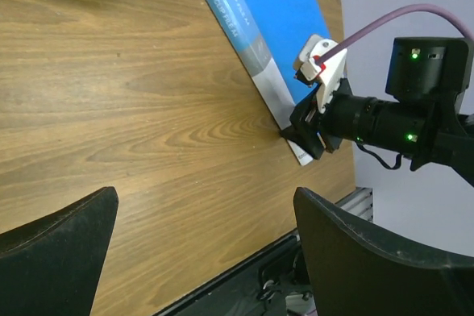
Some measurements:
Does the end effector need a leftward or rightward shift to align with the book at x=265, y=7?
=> Right
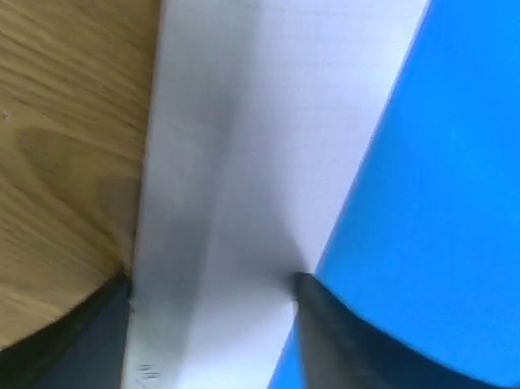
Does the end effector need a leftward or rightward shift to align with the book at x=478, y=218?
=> Right
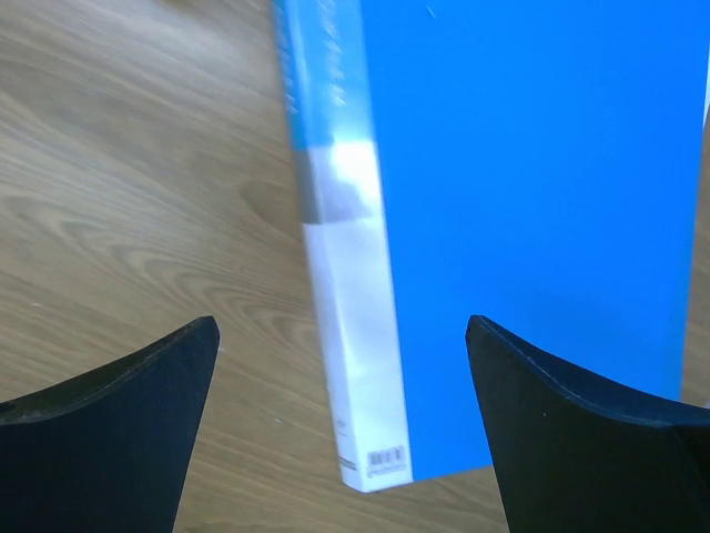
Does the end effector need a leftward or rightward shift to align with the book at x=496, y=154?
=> Right
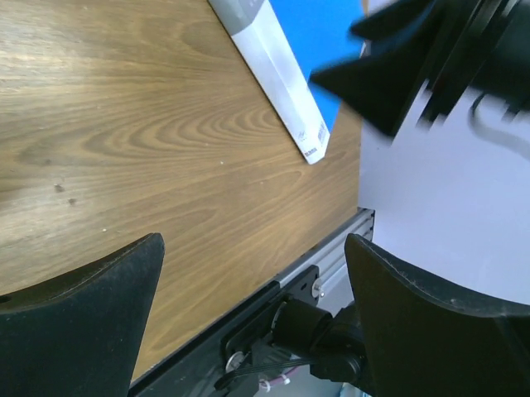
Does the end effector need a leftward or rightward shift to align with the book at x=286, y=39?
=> Right
